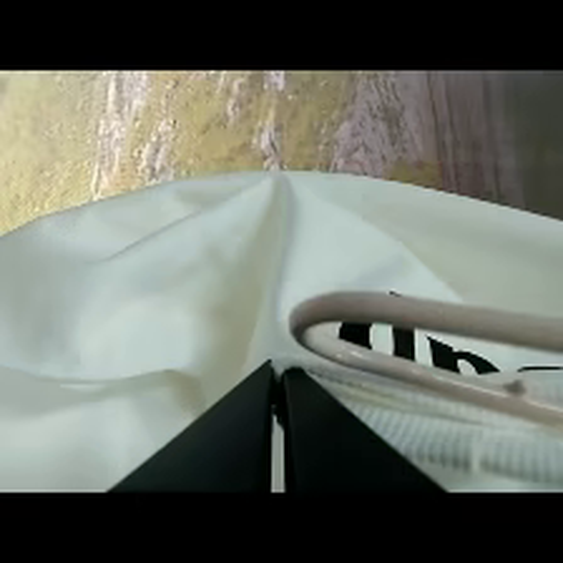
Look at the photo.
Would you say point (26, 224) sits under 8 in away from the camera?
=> No.
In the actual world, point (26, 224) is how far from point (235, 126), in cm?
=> Straight line: 11.7 cm.
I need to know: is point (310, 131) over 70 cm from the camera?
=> No.
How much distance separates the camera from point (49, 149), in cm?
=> It's roughly 27.5 cm from the lens.
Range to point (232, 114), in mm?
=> Estimated at 315 mm.
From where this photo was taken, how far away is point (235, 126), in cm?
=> That's 31.7 cm.
